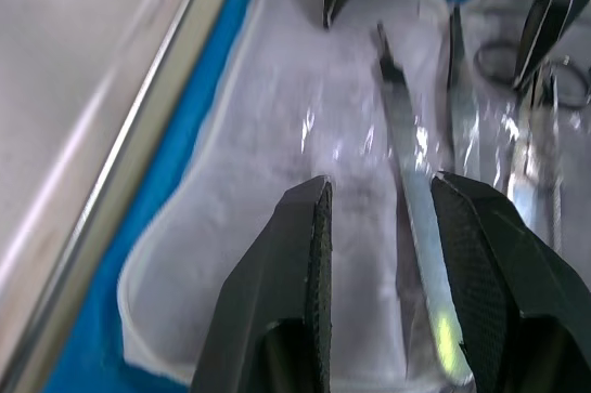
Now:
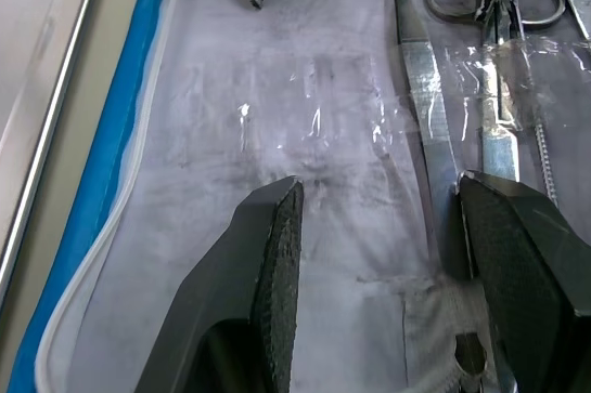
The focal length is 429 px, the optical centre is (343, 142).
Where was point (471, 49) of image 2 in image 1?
[508, 109]
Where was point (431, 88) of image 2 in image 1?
[470, 133]
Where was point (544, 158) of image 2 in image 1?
[557, 215]
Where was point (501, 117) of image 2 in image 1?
[526, 171]
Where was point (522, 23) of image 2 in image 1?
[557, 98]
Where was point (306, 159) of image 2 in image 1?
[354, 170]
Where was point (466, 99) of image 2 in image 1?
[499, 149]
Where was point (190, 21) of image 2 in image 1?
[273, 26]
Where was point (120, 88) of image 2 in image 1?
[201, 68]
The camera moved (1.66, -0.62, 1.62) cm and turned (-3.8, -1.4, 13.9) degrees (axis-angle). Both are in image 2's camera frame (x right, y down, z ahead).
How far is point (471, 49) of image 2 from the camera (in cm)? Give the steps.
Same point in image 1: (508, 109)
Lens distortion: small
Corrected for the turn = (508, 109) rotated by (3.8, 1.4, -13.9) degrees = (505, 39)
Shift in x = 505 - 471 = 34 px
Pixels from centre = 505 - 343 = 162 px
Depth = (focal length · move right - pixels from centre · move ahead) / shift = (429 · 1.66 - 162 · 1.62) / 34 = (712.14 - 262.44) / 34 = 449.7 / 34 = 13.2 cm
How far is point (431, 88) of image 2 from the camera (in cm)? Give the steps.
Same point in image 1: (470, 133)
Lens distortion: small
Corrected for the turn = (470, 133) rotated by (3.8, 1.4, -13.9) degrees = (473, 73)
Shift in x = 473 - 431 = 42 px
Pixels from centre = 473 - 343 = 130 px
Depth = (focal length · move right - pixels from centre · move ahead) / shift = (429 · 1.66 - 130 · 1.62) / 42 = (712.14 - 210.6) / 42 = 501.54 / 42 = 11.9 cm
